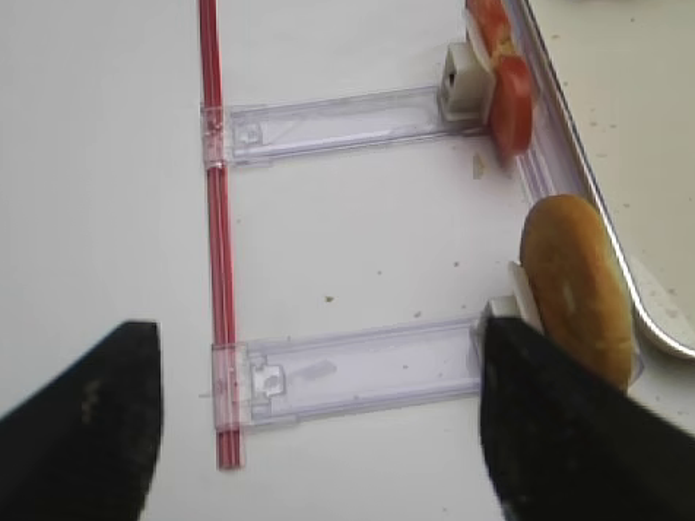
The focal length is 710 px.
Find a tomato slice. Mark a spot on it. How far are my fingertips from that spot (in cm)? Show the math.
Where the fingertips would meet: at (323, 368), depth ≈ 12.1 cm
Tomato slice: at (511, 105), depth ≈ 33.5 cm
Forward = object depth - fingertip depth = 33.5 - 12.1 = 21.4 cm
Right of the fingertips ≈ 9.0 cm
Down from the fingertips ≈ -7.4 cm
Total distance = √(forward² + right² + down²) = √(21.4² + 9.0² + (-7.4)²) = 24.4 cm
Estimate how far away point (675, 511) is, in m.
0.06
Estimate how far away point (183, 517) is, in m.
0.30
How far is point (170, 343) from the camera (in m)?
0.34
